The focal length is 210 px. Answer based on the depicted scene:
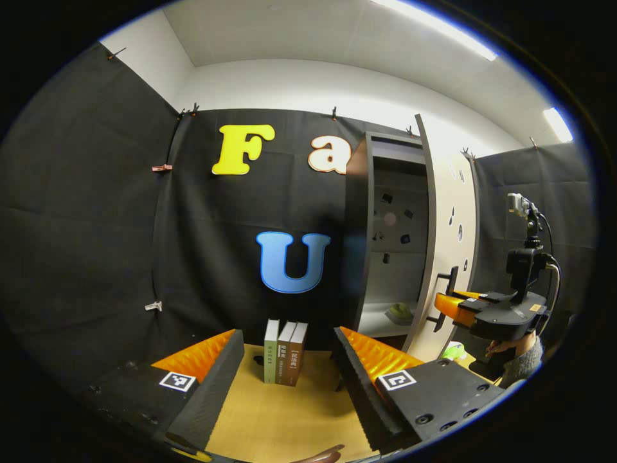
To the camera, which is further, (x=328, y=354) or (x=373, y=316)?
(x=328, y=354)

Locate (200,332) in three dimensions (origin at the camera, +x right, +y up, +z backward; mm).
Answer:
(-493, -544, -759)

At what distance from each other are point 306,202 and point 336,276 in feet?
1.303

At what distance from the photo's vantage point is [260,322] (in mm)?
836

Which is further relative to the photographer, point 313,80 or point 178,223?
point 313,80

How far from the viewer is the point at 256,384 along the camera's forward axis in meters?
0.547

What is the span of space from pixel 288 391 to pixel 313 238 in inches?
28.47

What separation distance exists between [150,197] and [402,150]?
896 mm

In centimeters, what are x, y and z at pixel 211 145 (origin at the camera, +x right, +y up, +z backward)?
(-42.7, 45.0, -77.7)

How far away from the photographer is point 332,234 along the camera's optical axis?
2.959ft

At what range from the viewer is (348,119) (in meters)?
0.929

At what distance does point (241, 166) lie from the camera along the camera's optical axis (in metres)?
0.806

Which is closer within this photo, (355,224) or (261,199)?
(355,224)

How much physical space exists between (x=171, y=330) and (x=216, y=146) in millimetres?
985

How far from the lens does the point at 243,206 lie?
2.670 feet

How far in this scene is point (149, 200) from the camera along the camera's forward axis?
0.610 metres

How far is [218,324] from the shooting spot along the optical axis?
786mm

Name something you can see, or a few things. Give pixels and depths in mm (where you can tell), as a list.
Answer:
- cabinet door (448, 238)
- shelf (374, 325): 561 mm
